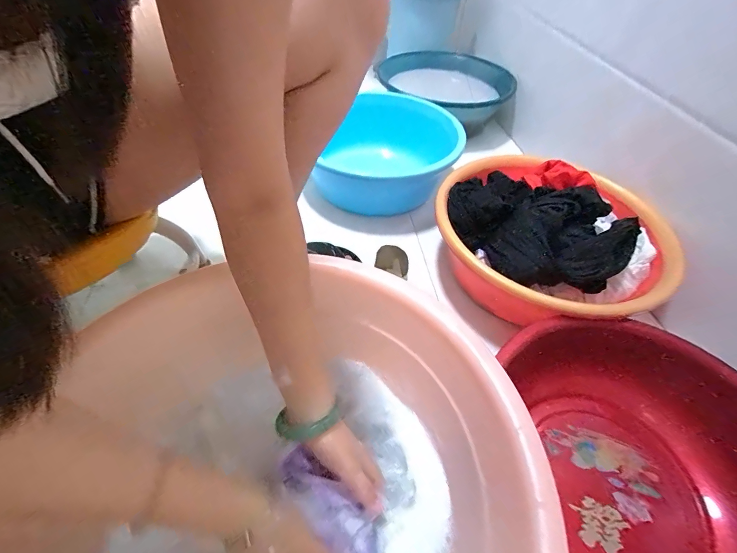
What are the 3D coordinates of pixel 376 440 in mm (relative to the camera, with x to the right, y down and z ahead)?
(10, 207, 434)

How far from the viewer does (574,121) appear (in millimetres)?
847

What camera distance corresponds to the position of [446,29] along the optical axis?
109.7 centimetres

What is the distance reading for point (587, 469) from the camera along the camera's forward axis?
44.9 centimetres

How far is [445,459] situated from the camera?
1.293 ft

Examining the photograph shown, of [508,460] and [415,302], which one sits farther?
[415,302]

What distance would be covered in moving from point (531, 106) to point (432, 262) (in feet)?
2.126

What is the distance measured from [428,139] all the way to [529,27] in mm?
550

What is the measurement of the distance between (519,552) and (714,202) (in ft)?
2.092

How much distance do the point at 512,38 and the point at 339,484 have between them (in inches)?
50.00

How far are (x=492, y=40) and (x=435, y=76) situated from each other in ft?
0.780

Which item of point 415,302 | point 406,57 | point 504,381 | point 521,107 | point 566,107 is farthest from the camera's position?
point 406,57

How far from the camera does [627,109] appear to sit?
68.2 cm

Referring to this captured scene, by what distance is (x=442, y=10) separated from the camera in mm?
1079

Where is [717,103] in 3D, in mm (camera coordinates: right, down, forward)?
(546, -271, 540)

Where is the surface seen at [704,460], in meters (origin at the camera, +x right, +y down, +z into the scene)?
(0.404, 0.221, 0.415)

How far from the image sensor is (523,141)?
1.020m

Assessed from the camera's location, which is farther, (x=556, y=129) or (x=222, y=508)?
(x=556, y=129)

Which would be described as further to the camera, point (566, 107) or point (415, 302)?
point (566, 107)

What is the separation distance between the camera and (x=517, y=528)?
26.6 cm

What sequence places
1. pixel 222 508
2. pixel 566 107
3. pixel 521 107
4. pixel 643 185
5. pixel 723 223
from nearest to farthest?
pixel 222 508
pixel 723 223
pixel 643 185
pixel 566 107
pixel 521 107

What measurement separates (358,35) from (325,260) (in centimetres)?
22.7

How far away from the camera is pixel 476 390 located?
0.335 m
